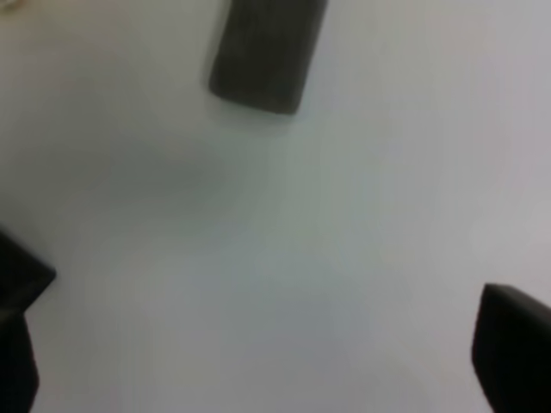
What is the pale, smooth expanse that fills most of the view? A tabletop or similar flat surface
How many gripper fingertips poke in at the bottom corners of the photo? Two gripper fingertips are visible.
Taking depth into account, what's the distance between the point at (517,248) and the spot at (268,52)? approx. 189 mm
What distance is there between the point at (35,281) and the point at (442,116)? approx. 265 mm
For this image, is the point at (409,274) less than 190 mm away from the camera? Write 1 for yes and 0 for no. 0
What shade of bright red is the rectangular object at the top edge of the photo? It isn't red; the rectangular object at the top edge is dark grey or black.
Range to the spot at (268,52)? approx. 307 mm
